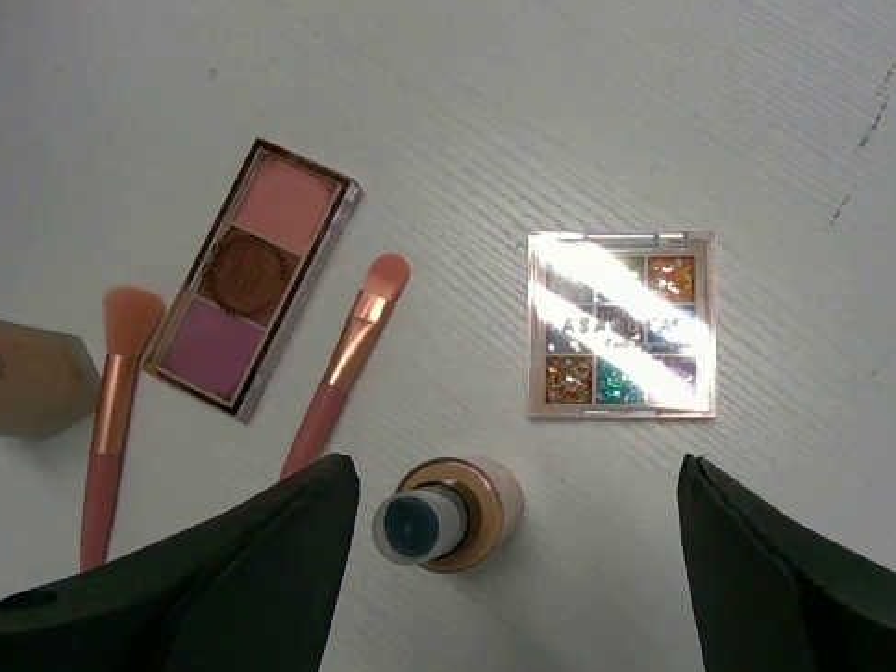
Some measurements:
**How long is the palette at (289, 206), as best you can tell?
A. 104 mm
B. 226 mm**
A.

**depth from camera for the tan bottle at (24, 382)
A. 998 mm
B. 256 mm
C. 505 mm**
B.

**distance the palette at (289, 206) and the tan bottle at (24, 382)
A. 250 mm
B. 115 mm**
B.

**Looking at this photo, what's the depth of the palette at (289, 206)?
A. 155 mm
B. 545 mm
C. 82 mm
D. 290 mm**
D.

